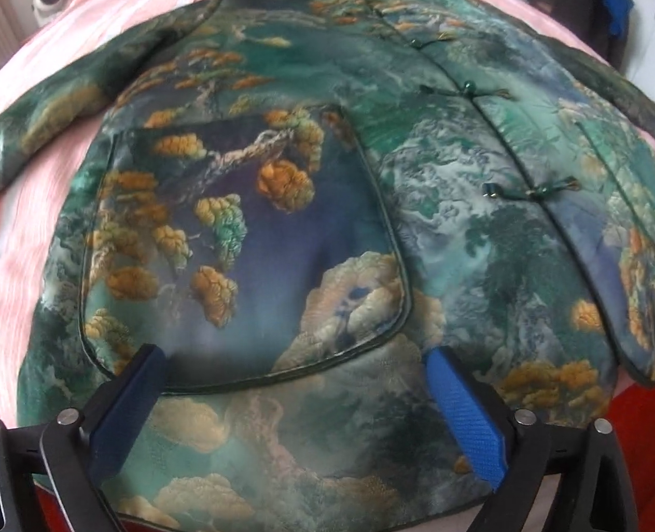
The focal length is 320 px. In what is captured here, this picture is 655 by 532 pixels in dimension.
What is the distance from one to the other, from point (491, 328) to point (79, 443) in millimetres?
140

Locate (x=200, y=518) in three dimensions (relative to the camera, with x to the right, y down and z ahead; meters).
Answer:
(-0.043, 0.093, 0.083)

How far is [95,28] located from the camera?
1.137ft

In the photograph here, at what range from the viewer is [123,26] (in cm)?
32.9

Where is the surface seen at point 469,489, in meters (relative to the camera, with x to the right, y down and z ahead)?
(0.057, 0.085, 0.092)

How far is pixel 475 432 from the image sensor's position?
74 mm

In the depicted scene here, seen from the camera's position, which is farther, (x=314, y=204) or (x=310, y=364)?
(x=314, y=204)

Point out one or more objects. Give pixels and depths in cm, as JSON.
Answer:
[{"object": "jacket", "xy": [297, 206], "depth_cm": 13.4}]

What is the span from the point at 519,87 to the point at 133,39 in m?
0.345

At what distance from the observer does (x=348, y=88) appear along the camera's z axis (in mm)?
181

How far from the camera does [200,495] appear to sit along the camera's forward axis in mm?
87

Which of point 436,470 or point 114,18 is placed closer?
point 436,470

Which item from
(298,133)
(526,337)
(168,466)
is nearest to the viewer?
(168,466)

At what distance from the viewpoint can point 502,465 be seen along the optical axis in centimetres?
5.8

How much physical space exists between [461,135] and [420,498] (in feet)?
0.582

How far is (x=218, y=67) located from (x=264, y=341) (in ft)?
0.660

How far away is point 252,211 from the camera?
13.2cm

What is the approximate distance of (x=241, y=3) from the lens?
274 millimetres
